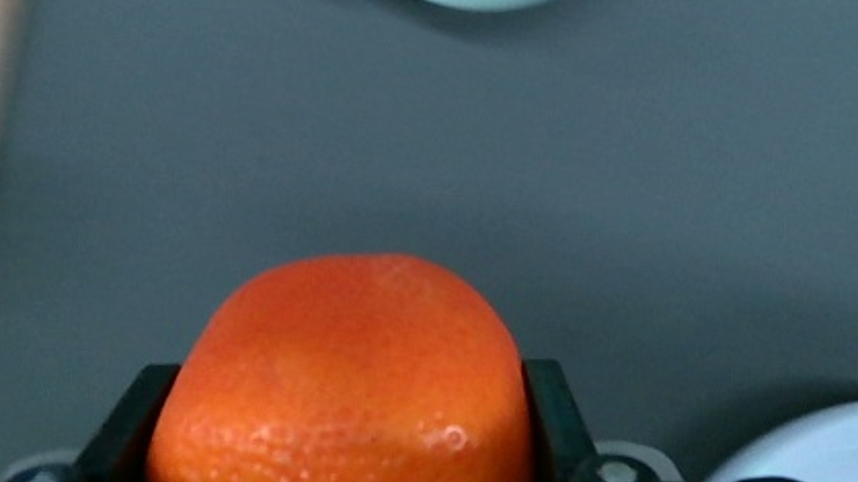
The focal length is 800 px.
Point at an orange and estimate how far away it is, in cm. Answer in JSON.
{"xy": [341, 419], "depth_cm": 11.7}
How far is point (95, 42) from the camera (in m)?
0.347
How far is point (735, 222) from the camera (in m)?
0.387
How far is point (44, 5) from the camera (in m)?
0.342
